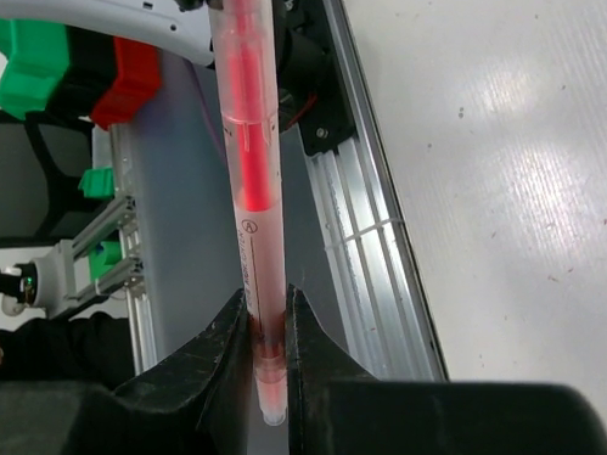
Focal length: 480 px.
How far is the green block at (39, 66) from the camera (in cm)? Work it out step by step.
Physical size ~ 8.7 cm
Endpoints: (5, 69), (68, 64)
Size in the image = sqrt((68 - 5)**2 + (69 - 64)**2) = 63 px
Distance = focal length * physical size / size in the image = 480 * 8.7 / 63 = 66.3 cm
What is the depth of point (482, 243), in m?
0.41
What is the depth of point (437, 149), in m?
0.45
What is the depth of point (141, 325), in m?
0.85
